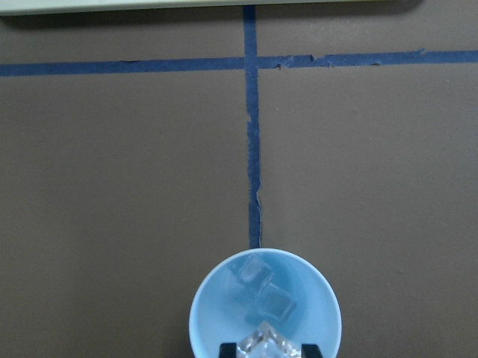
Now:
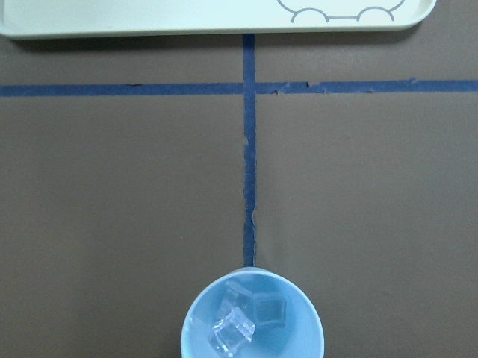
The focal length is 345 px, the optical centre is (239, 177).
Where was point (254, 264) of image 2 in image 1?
[260, 245]
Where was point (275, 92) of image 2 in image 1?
[278, 66]
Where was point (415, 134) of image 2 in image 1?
[424, 107]
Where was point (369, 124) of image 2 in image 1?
[376, 97]
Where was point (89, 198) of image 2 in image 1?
[86, 181]
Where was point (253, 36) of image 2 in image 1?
[254, 7]
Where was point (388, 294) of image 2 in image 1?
[399, 273]
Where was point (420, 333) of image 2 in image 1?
[433, 312]
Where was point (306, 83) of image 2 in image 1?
[310, 56]
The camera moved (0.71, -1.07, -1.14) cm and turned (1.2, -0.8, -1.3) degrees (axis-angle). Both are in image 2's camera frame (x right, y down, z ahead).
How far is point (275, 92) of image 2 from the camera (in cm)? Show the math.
In image 1: (278, 66)
Lens distortion: small
Corrected for the turn = (278, 66) rotated by (-1.2, 0.8, 1.3) degrees = (285, 75)
Shift in y = 75 − 92 = -17 px
Pixels from centre = 75 − 177 = -102 px
Depth = (focal length × move down − pixels from centre × move ahead) ÷ shift = (345 × (-1.07) − (-102) × (-1.14)) ÷ (-17) = (-369.15 − 116.28) ÷ (-17) = -485.43 ÷ (-17) = 28.6 cm
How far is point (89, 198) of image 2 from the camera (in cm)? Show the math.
In image 1: (86, 181)
Lens distortion: small
Corrected for the turn = (86, 181) rotated by (-1.2, 0.8, 1.3) degrees = (92, 185)
Shift in y = 185 − 198 = -13 px
Pixels from centre = 185 − 177 = 8 px
Depth = (focal length × move down − pixels from centre × move ahead) ÷ shift = (345 × (-1.07) − 8 × (-1.14)) ÷ (-13) = (-369.15 − (-9.12)) ÷ (-13) = -360.03 ÷ (-13) = 27.7 cm
